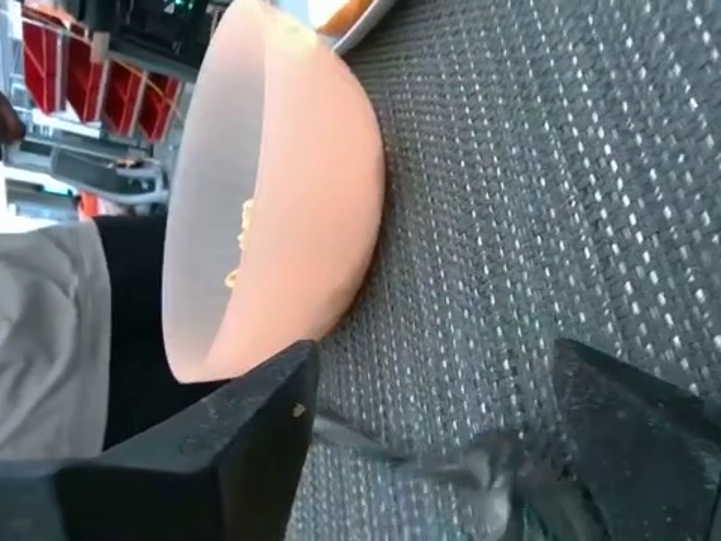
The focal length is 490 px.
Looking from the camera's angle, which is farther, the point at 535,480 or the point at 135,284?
the point at 135,284

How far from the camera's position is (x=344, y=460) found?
20.8 cm

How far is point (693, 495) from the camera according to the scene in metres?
0.06

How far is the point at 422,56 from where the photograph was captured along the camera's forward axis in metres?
0.20

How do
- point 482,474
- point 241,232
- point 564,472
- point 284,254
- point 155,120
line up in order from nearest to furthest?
point 564,472 → point 482,474 → point 284,254 → point 241,232 → point 155,120

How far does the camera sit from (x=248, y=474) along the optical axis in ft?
0.23

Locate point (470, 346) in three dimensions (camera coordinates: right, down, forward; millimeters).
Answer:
(36, 25, 157)

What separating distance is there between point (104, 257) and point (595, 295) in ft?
2.49

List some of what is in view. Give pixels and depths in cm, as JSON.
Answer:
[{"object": "dark spoon", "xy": [442, 466], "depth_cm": 16.1}]

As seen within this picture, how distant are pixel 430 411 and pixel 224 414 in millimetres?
113

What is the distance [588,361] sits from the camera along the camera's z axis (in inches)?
3.48

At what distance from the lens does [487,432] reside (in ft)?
0.48

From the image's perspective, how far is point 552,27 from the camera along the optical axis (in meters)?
0.15

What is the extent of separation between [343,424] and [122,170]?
3.39 metres

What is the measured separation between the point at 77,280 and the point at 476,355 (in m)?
0.70

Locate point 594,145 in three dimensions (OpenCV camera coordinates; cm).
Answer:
(6.4, -3.4, 12.8)

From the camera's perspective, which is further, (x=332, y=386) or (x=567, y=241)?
(x=332, y=386)

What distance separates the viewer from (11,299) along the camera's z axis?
0.66 m
